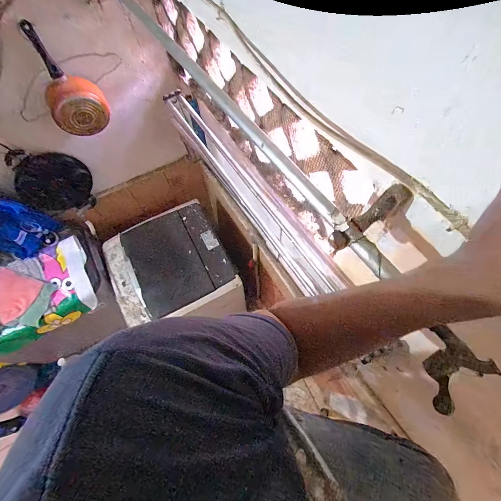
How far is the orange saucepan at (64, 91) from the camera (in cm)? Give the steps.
Edges: (26, 19), (84, 136)
Physical size ≈ 44.6 cm
Apparent size = √((84 − 26)² + (136 − 19)²) = 131 px
Focal length ≈ 260 px
Distance from the camera = focal length × physical size / apparent size = 260 × 44.6 / 131 = 88.5 cm
